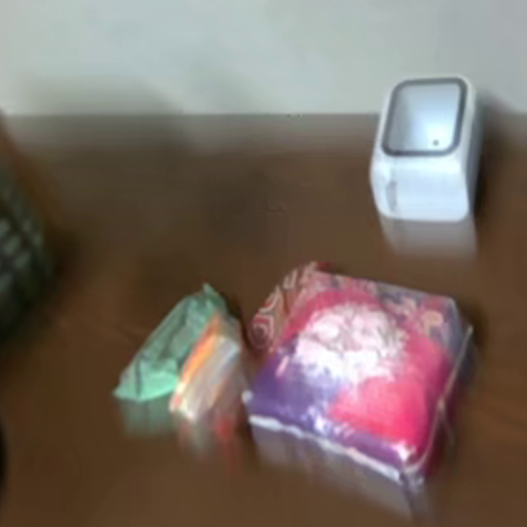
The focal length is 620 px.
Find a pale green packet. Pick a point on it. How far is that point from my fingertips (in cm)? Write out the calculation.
Where the fingertips would meet: at (298, 433), depth ≈ 9.5 cm
Pale green packet: at (149, 373), depth ≈ 50.7 cm
Forward = object depth - fingertip depth = 50.7 - 9.5 = 41.2 cm
Right of the fingertips ≈ -12.3 cm
Down from the fingertips ≈ 10.3 cm
Total distance = √(forward² + right² + down²) = √(41.2² + (-12.3)² + 10.3²) = 44.2 cm
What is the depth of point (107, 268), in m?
0.69
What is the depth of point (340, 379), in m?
0.42
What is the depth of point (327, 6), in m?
0.63
